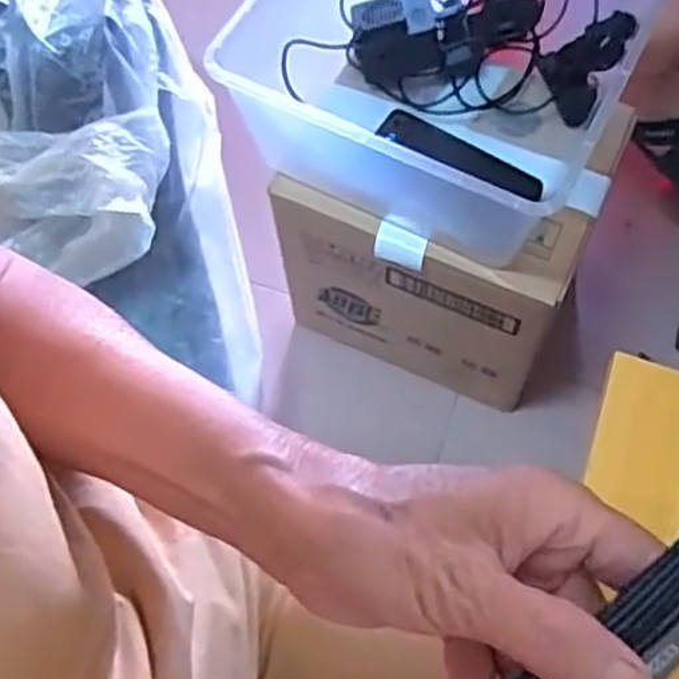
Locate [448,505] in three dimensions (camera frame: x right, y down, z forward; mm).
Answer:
(31, 46, 236)

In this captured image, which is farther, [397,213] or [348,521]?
[397,213]

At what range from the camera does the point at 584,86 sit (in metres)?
0.75

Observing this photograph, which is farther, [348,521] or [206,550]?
[206,550]

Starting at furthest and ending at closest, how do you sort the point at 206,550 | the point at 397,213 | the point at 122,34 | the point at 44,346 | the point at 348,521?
the point at 122,34, the point at 397,213, the point at 206,550, the point at 44,346, the point at 348,521

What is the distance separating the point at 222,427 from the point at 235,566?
20.2 cm

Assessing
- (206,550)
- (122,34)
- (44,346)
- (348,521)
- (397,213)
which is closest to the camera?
(348,521)

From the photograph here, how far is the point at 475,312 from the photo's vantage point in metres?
0.76

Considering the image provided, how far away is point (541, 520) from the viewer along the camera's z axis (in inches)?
9.30

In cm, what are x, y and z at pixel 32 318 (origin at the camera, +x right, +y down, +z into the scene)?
(-12.1, -0.9, 32.7)

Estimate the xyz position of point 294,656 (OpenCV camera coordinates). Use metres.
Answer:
(-0.024, 0.175, 0.473)

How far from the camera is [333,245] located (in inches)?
30.61

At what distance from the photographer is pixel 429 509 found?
23.5 centimetres

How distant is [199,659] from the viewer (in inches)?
15.28

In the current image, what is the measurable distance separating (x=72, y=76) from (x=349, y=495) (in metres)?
0.73

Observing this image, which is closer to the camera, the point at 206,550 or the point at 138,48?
the point at 206,550

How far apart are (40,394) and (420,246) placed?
0.44 m

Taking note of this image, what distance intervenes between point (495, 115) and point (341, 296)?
0.25 m

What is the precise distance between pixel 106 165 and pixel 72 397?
545 mm

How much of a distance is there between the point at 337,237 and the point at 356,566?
551 mm

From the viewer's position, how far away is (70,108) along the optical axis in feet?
2.91

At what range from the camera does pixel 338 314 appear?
2.990ft

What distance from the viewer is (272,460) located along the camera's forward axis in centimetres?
25.3
